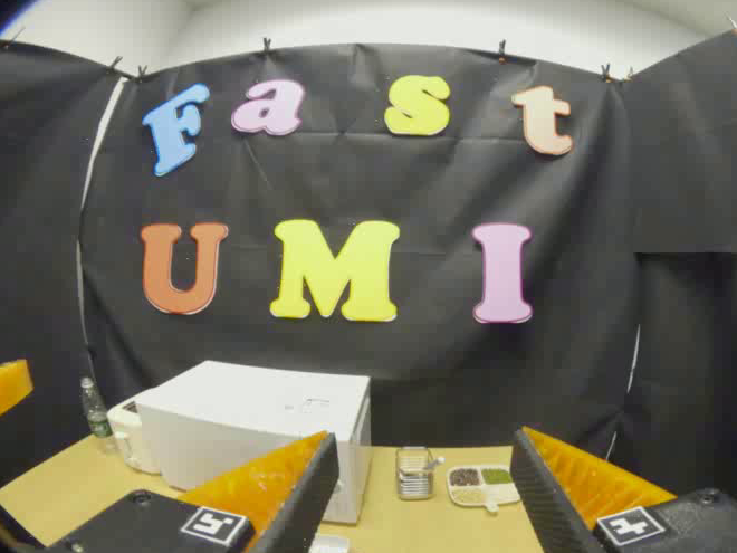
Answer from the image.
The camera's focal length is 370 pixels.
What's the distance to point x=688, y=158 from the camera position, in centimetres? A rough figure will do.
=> 64 centimetres.
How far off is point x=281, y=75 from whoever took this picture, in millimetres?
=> 1003 millimetres.
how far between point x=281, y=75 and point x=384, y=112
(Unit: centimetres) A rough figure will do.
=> 40 centimetres.
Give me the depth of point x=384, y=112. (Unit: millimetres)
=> 995 millimetres.
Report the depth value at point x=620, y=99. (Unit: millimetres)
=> 889 millimetres.
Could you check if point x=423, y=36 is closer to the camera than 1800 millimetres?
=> Yes.
